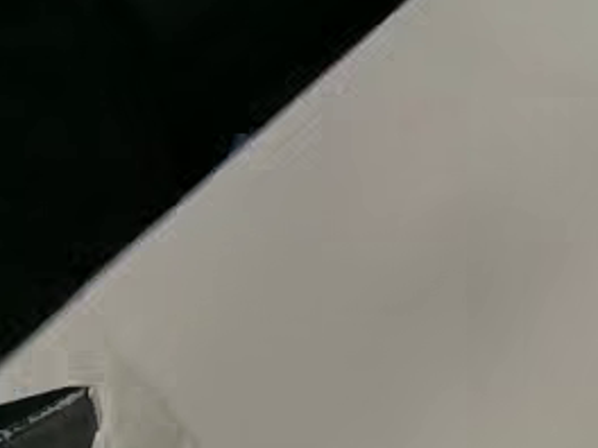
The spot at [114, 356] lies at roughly 23.2 centimetres from the camera.
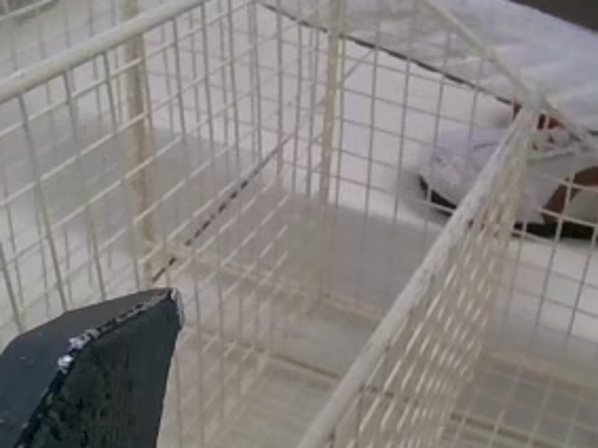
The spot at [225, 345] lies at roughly 36.8 centimetres from the camera.
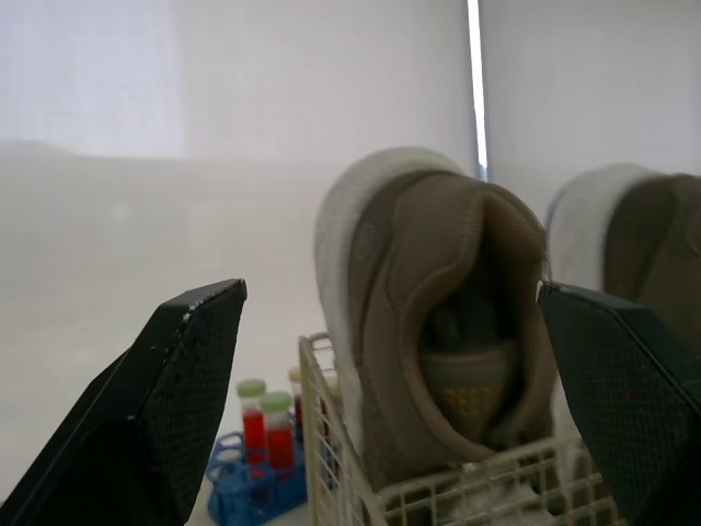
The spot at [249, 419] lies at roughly 49.3 centimetres from the camera.
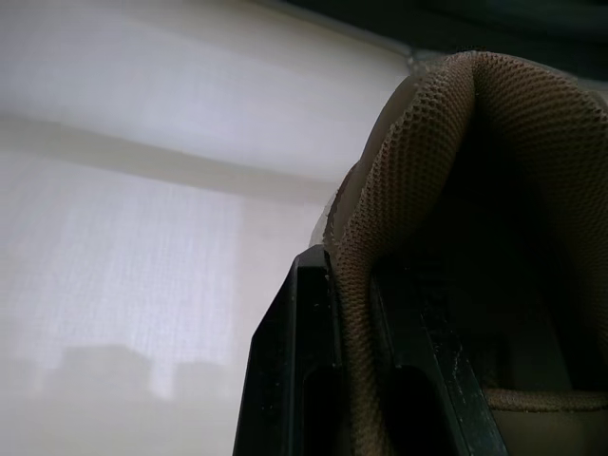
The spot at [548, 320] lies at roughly 9.6 centimetres from the camera.
